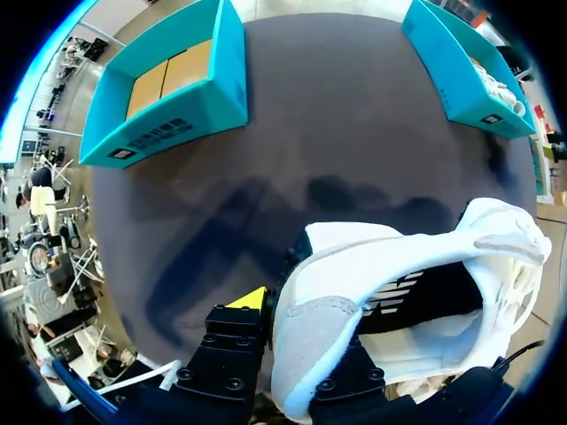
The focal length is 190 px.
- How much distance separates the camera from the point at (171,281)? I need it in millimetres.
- 342 mm.
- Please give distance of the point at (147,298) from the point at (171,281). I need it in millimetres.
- 136 mm.
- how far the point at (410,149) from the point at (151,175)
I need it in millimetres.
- 513 mm.
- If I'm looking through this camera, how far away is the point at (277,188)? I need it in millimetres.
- 293 mm.
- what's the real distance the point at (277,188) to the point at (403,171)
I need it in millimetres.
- 216 mm.
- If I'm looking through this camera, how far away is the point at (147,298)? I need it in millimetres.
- 365 mm.
